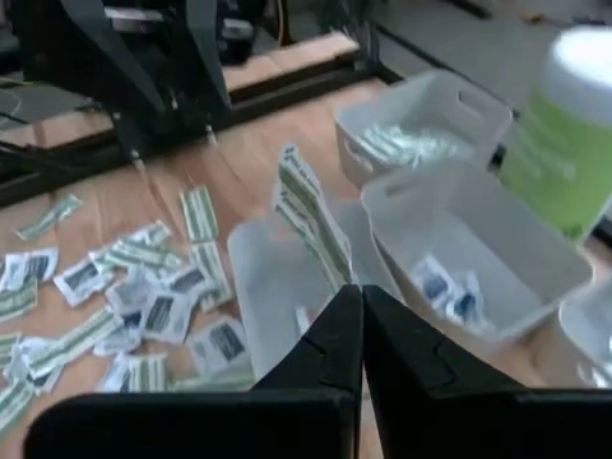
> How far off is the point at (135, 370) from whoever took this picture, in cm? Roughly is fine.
38 centimetres.
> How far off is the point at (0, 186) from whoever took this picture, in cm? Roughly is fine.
55 centimetres.
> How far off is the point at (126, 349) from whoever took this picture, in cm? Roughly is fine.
40 centimetres.
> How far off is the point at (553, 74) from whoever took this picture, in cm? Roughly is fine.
32 centimetres.
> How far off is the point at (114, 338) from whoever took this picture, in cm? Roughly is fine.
41 centimetres.
